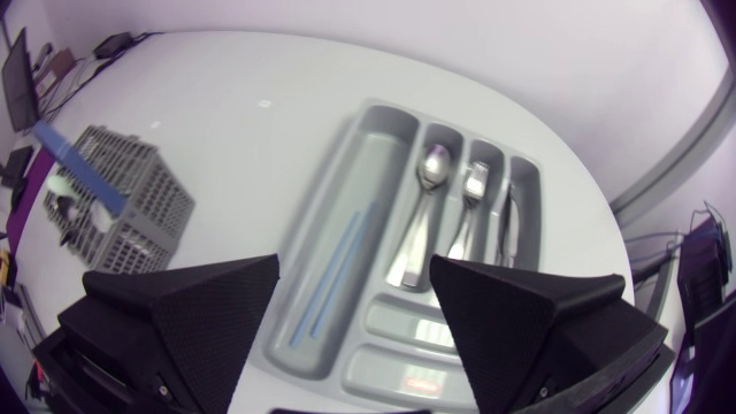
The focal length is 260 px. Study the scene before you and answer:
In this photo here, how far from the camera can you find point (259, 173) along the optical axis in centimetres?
34.5

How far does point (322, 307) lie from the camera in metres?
0.260

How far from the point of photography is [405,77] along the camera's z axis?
48.2 cm

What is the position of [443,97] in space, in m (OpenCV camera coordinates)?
(0.165, -0.186, 0.461)

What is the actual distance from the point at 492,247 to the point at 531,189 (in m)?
0.120

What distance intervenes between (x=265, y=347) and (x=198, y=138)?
1.110 feet

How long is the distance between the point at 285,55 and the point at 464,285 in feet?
1.882

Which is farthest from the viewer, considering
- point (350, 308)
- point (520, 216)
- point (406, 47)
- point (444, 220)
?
point (406, 47)

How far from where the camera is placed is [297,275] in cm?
26.6

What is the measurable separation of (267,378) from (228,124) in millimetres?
377

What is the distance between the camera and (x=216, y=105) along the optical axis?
16.24 inches

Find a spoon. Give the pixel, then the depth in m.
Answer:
(428, 173), 0.341 m

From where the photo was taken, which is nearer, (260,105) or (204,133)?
(204,133)

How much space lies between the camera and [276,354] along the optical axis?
0.746ft

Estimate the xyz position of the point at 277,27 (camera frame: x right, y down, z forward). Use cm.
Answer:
(-20.9, -43.8, 56.3)

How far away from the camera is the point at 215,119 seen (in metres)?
0.395

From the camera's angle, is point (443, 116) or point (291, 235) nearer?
point (291, 235)

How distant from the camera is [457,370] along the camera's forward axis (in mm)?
229
